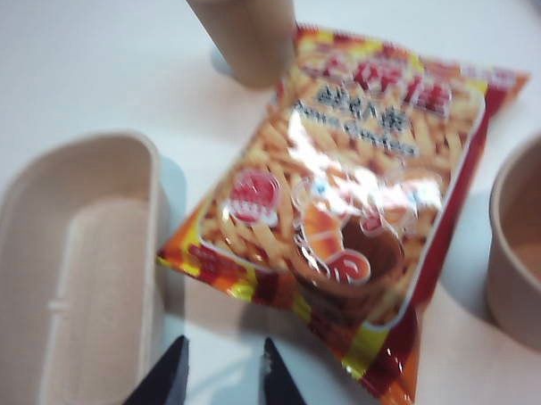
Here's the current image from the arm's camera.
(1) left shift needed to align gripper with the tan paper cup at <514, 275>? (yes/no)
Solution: No.
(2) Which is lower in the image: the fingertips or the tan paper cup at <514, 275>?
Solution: The fingertips.
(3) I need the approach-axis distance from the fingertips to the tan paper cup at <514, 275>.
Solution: 3.2 centimeters.
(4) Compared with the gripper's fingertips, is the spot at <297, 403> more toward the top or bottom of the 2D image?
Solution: Bottom.
